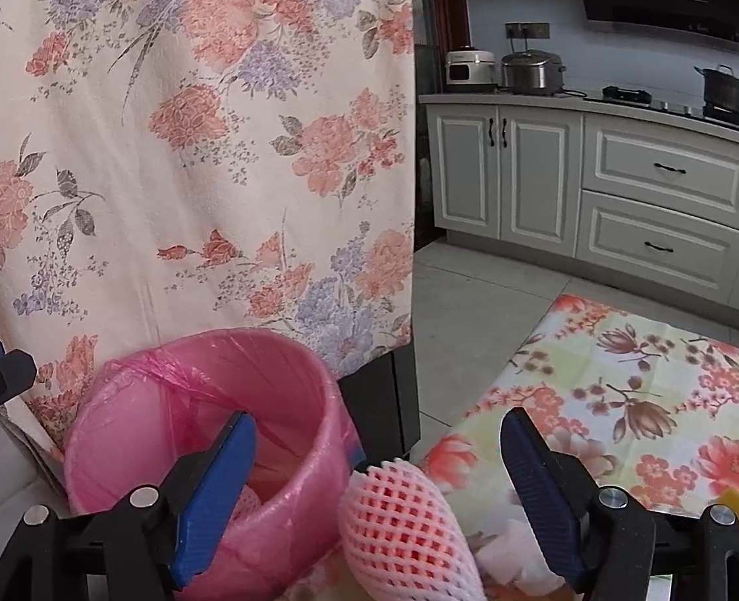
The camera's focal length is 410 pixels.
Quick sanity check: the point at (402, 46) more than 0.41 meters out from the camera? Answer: yep
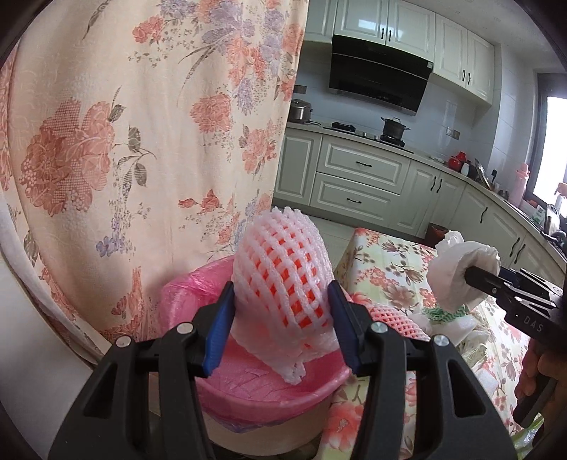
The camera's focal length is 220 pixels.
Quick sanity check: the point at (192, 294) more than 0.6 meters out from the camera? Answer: nope
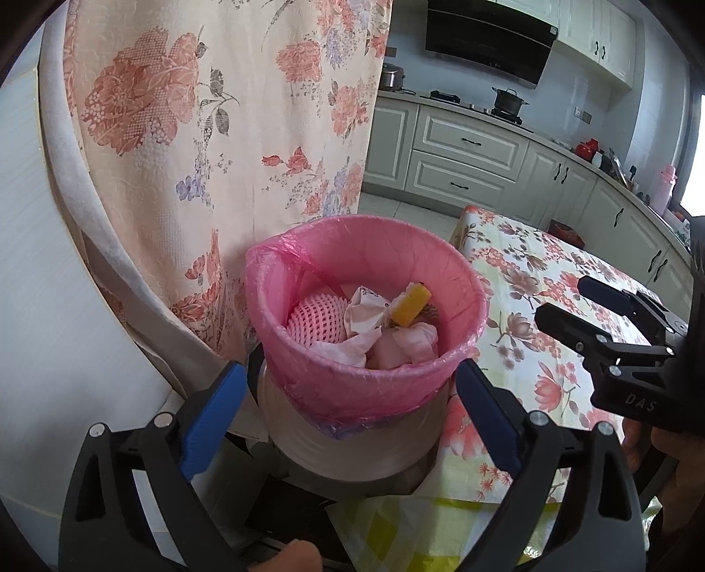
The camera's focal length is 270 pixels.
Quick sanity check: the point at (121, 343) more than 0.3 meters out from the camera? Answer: nope
